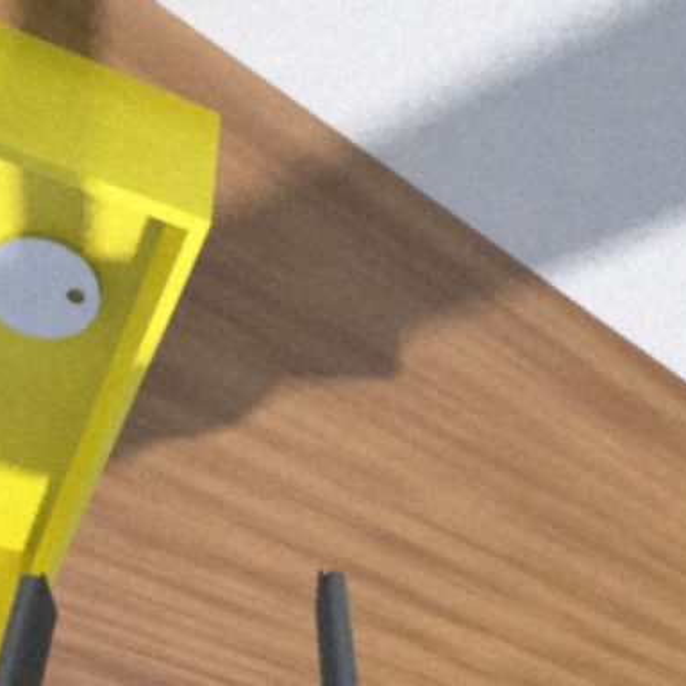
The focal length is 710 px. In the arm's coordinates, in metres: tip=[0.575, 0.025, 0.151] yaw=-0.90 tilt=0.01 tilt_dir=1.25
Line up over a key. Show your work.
Key: at (6, 279)
Spot straight below the gripper: (209, 289)
Gap right in the picture ≈ -0.041 m
Gap up in the picture ≈ 0.007 m
Picture right, in the arm's axes = (cos(yaw), sin(yaw)) = (cos(-0.90), sin(-0.90)) = (0.622, -0.783)
Picture up, in the arm's axes = (-sin(yaw), cos(yaw)) = (0.783, 0.622)
Move = gap right × picture right + gap up × picture up = -0.041 × (0.622, -0.783) + 0.007 × (0.783, 0.622) = (-0.020, 0.036) m
Target = tip + move = (0.575, 0.025) + (-0.020, 0.036) = (0.555, 0.061) m
Length of the move = √((-0.020)² + 0.036²) = 0.041 m
Already lined up (within 0.02 m)? 0.041 ≥ 0.02, so no
